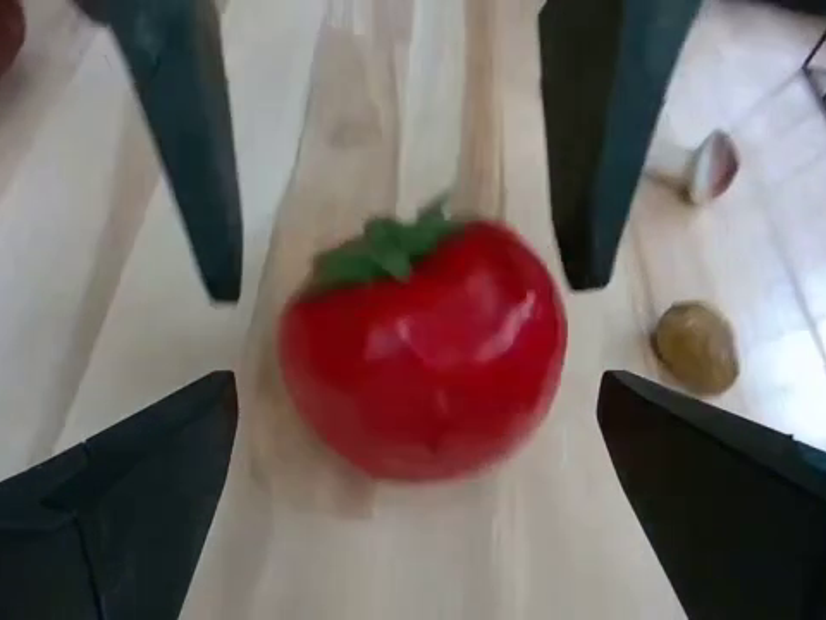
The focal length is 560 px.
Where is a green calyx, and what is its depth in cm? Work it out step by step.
Pixel: (376, 257)
Edge pixels: (313, 274), (460, 226)
Apparent size = sqrt((460 - 313)**2 + (274 - 226)**2) = 155 px
Physical size ~ 3.4 cm
Distance from the camera = focal length * physical size / apparent size = 560 * 3.4 / 155 = 12.3 cm
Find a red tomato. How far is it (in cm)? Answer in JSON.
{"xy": [422, 359], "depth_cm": 11.0}
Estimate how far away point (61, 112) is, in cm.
20.9
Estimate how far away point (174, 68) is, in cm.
8.9
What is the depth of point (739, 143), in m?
0.27
